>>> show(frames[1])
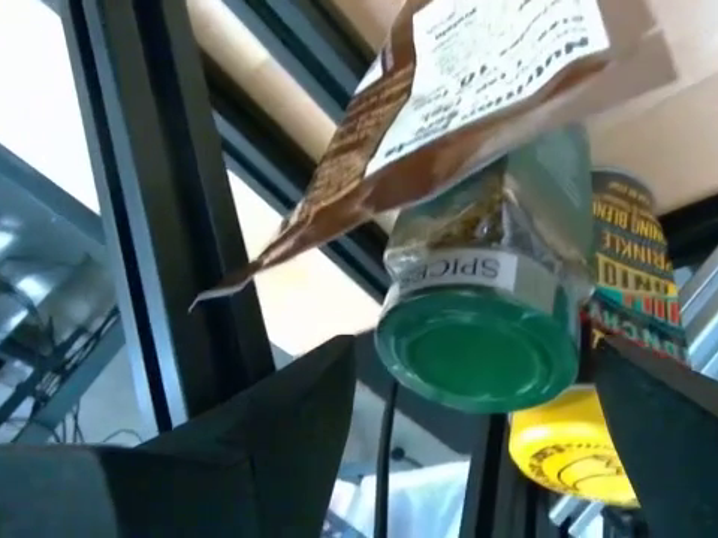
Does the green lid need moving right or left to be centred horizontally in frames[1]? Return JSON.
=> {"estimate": "left"}
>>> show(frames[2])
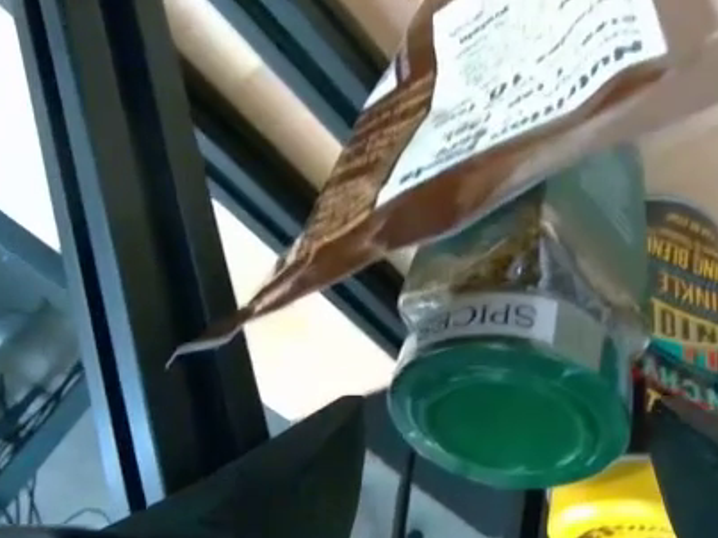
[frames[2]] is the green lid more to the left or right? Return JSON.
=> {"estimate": "right"}
